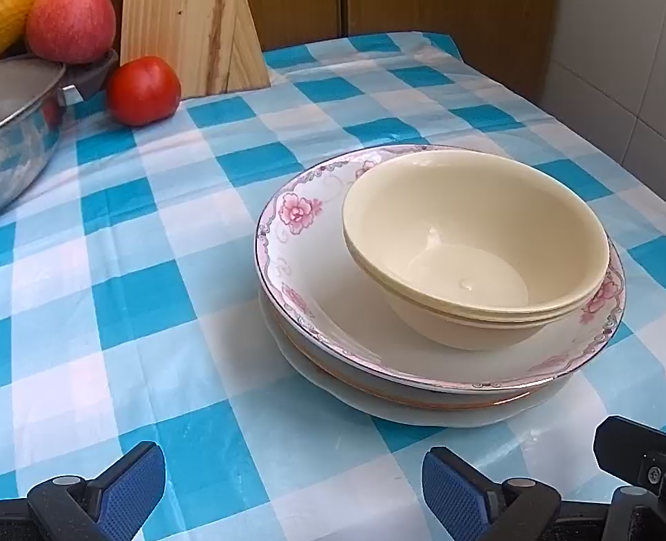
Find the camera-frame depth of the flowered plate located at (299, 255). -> It's about 0.265 m away.
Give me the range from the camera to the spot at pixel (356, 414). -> Somewhere near 0.230 m.
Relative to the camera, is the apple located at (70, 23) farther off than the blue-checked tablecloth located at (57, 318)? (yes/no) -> yes
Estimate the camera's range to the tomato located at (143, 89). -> Close to 0.424 m.
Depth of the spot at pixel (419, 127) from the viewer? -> Close to 0.442 m.
